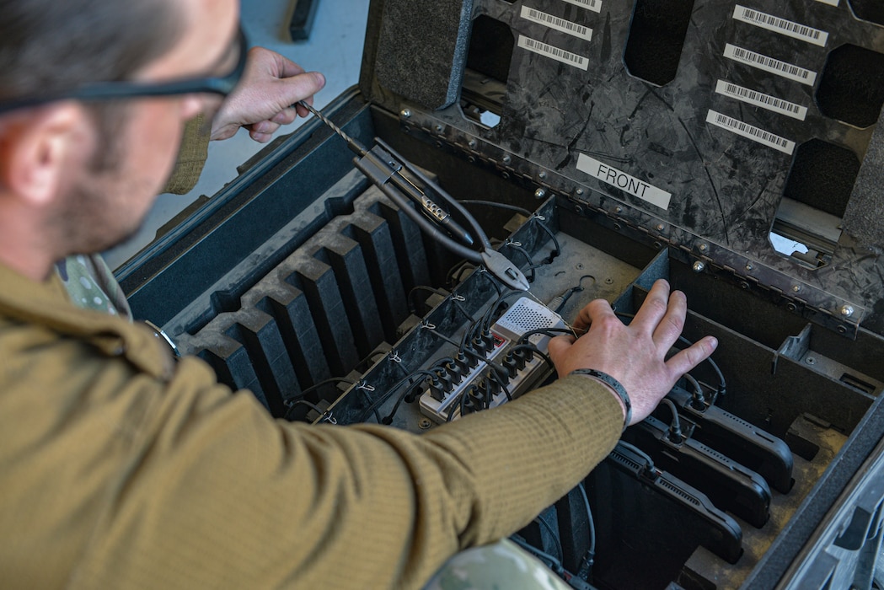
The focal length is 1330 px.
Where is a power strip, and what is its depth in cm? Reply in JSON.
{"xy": [499, 351], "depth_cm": 137.7}
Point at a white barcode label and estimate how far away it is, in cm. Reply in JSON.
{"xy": [761, 100], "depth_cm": 127.8}
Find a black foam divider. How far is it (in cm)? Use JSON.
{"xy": [382, 270], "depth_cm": 153.7}
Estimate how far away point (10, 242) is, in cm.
94.8
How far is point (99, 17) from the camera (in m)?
0.892
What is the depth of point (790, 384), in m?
1.299
